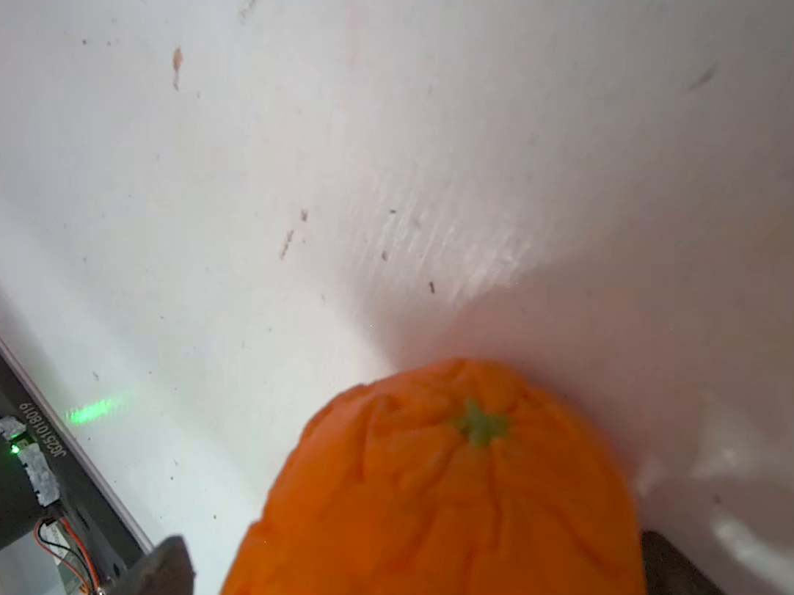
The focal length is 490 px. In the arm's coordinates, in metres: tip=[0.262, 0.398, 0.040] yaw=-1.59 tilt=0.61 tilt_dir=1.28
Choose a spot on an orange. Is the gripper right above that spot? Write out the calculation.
Orange: at (436, 551)
Spot straight below the gripper: (484, 478)
Gap right in the picture ≈ 0.015 m (as if seen from straight overhead; perspective puts the point's pixel left of the landing spot)
Gap up in the picture ≈ 0.026 m (as if seen from straight overhead; perspective puts the point's pixel below the landing spot)
Picture right, in the arm's axes = (cos(yaw), sin(yaw)) = (cos(-1.59), sin(-1.59)) = (-0.019, -1.000)
Picture up, in the arm's axes = (-sin(yaw), cos(yaw)) = (1.000, -0.019)
Move = gap right × picture right + gap up × picture up = 0.015 × (-0.019, -1.000) + 0.026 × (1.000, -0.019) = (0.026, -0.015) m
Goal = tip + move = (0.262, 0.398) + (0.026, -0.015) = (0.288, 0.383) m
Length of the move = √(0.026² + (-0.015)²) = 0.030 m
Lined up (within 0.02 m)? 0.030 ≥ 0.02, so no
